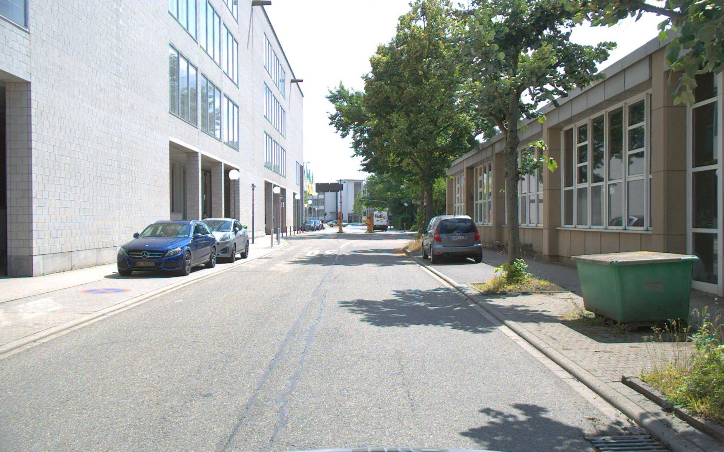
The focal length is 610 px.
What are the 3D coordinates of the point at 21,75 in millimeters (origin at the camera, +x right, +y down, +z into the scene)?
(-8535, -3440, 15004)

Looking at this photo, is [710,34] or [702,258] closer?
[710,34]

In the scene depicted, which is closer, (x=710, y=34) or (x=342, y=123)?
(x=710, y=34)

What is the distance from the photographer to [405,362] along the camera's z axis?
21.7 ft

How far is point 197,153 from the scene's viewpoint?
104ft

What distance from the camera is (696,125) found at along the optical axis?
40.4ft

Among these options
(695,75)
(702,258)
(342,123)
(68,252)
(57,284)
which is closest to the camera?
(695,75)

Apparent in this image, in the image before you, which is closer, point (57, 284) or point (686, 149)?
point (686, 149)

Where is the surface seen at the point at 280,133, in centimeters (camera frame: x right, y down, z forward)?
(-947, -918, 6582)

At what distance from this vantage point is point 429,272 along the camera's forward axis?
57.9 ft

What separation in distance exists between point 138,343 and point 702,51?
6.92 m

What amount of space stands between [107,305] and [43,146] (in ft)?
23.1

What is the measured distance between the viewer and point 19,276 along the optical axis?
50.8 feet

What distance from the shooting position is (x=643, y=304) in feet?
26.3

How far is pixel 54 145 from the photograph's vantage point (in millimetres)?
16572

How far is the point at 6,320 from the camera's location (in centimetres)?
943

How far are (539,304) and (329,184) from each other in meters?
61.2

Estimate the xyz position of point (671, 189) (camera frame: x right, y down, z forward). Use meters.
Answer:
(6.15, -0.63, 12.33)

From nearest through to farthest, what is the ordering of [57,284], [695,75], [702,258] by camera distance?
[695,75]
[702,258]
[57,284]

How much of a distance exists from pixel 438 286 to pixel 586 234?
20.6ft

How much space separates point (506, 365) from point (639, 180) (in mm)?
9656

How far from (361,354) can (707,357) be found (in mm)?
3524

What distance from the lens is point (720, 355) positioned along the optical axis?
194 inches
